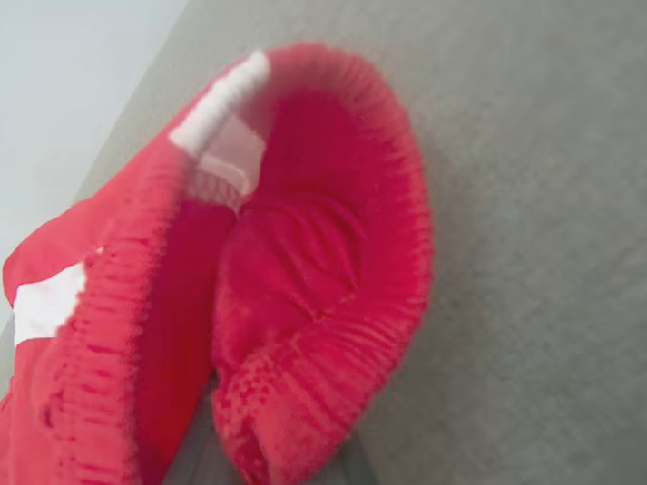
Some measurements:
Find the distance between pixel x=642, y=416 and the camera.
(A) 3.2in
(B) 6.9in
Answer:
A
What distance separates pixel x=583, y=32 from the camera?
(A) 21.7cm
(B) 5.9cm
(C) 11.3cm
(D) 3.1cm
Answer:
C
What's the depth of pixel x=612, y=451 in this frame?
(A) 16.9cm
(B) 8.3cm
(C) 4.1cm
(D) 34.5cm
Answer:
B
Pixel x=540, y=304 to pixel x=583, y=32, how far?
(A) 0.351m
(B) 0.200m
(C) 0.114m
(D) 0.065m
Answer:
D
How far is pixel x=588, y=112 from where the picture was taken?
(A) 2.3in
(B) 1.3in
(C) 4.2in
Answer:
C
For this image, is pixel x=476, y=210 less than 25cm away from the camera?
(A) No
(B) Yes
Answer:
B
